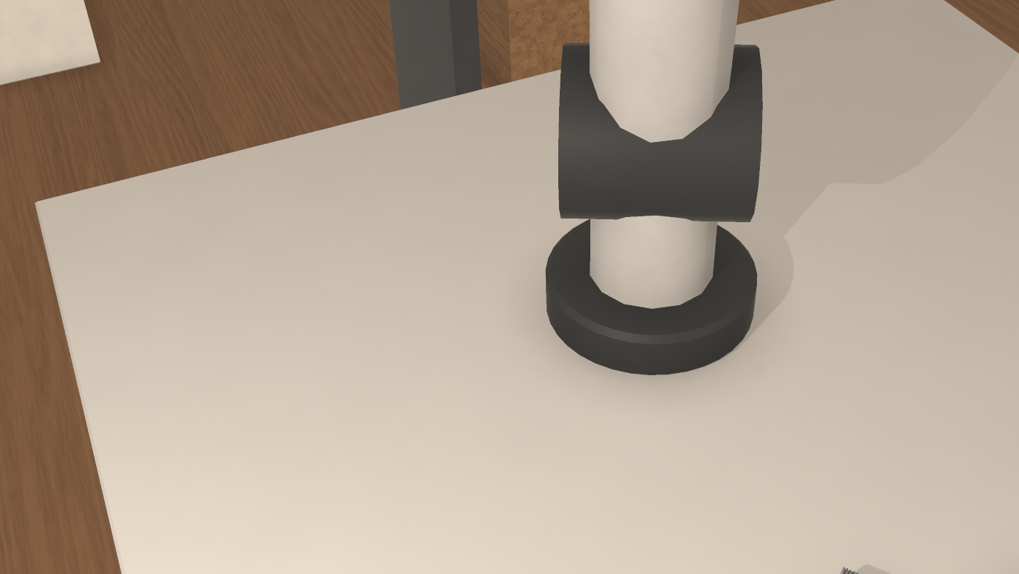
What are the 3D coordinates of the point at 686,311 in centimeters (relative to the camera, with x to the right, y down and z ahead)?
(11.3, 1.6, 83.9)

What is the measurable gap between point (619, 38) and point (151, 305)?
15.77 inches

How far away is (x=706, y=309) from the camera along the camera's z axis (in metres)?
0.84

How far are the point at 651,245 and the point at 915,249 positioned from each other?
235mm

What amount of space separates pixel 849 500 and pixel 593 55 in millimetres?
295

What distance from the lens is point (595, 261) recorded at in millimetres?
850

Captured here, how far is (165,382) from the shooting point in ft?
2.81

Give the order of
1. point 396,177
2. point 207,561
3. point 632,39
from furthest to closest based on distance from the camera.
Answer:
point 396,177, point 207,561, point 632,39

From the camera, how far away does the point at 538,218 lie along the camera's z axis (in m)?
0.97

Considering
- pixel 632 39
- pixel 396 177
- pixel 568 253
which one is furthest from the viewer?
pixel 396 177

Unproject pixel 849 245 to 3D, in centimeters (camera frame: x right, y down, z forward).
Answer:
(24.2, -3.0, 93.8)

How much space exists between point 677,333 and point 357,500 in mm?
222

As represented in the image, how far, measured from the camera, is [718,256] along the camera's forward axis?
34.61 inches

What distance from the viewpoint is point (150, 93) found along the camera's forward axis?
2.63 meters

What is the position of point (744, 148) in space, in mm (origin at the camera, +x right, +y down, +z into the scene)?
(134, -78, 748)

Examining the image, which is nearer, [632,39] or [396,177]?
[632,39]

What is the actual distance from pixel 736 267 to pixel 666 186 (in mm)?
130

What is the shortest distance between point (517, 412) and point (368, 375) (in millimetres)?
103

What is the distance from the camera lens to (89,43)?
2686mm

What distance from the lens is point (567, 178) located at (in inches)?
30.14

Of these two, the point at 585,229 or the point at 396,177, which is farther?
the point at 396,177

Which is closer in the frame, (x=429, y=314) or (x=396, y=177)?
(x=429, y=314)

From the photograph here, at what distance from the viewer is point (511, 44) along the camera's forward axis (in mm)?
2486
